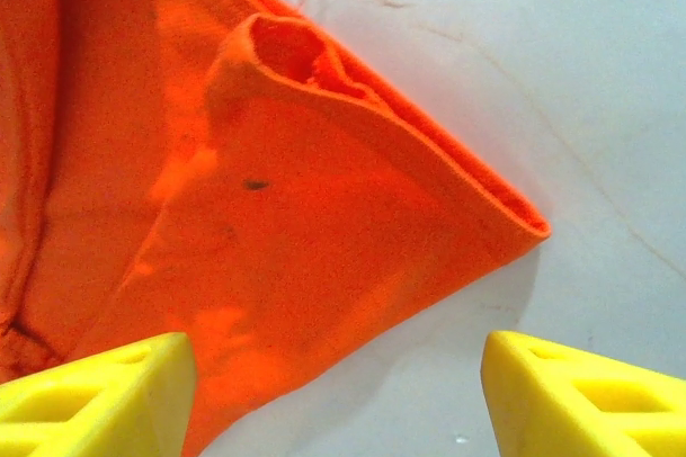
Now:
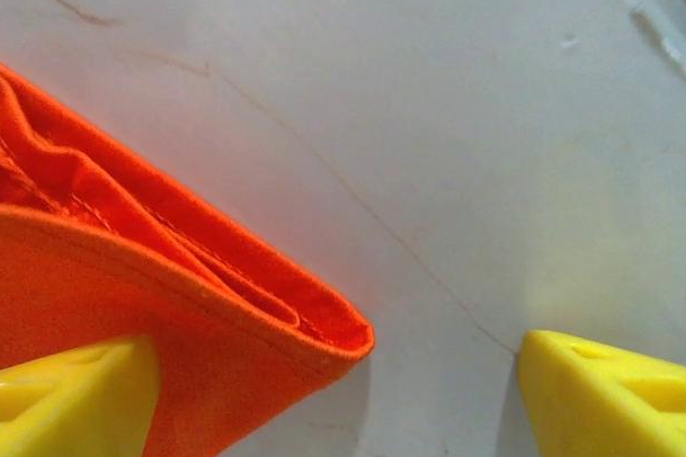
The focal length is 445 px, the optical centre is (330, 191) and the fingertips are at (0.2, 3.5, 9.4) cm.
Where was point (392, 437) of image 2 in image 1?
[547, 321]
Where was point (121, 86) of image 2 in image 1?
[399, 46]
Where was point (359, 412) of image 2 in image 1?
[524, 299]
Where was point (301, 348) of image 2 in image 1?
[501, 221]
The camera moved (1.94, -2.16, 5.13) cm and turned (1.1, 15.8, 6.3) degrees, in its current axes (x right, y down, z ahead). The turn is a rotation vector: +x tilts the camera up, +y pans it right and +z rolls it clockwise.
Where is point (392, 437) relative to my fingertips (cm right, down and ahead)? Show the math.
In image 1: (547, 321)
Lens distortion: small
Corrected for the turn = (547, 321) rotated by (-1.1, -15.8, -6.3) degrees = (423, 302)
Shift in y = 302 - 437 = -135 px
Pixels from centre = 302 - 191 = 111 px
Depth = (focal length · move down - pixels from centre · move ahead) / shift = (445 · (-2.16) - 111 · 5.13) / (-135) = (-961.2 - 569.43) / (-135) = -1530.63 / (-135) = 11.3 cm
Right of the camera = (x - centre x) · depth / focal length = (392 - 330) · 11.3 / 445 = 1.6 cm
Down from the camera = (y - centre y) · depth / focal length = (437 - 191) · 11.3 / 445 = 6.2 cm
From the fingertips = (right, down, depth) - fingertips = (1.6, 6.2, 11.3) - (0.2, 3.5, 9.4) = (1.4, 2.7, 1.9) cm
Between the fingers? no
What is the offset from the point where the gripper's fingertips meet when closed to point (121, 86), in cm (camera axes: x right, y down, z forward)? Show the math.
In image 1: (399, 46)
Lens distortion: small
Corrected for the turn = (399, 46) rotated by (-1.1, -15.8, -6.3) degrees = (260, 55)
Shift in x = 260 - 121 = 139 px
Pixels from centre = 260 - 330 = -70 px
Depth = (focal length · move right - pixels from centre · move ahead) / shift = (445 · 1.94 - (-70) · 5.13) / 139 = (863.3 - (-359.1)) / 139 = 1222.4 / 139 = 8.8 cm
Right of the camera = (x - centre x) · depth / focal length = (121 - 330) · 8.8 / 445 = -4.1 cm
Down from the camera = (y - centre y) · depth / focal length = (86 - 191) · 8.8 / 445 = -2.1 cm
From the fingertips = (right, down, depth) - fingertips = (-4.1, -2.1, 8.8) - (0.2, 3.5, 9.4) = (-4.3, -5.6, -0.6) cm
Between the fingers? no
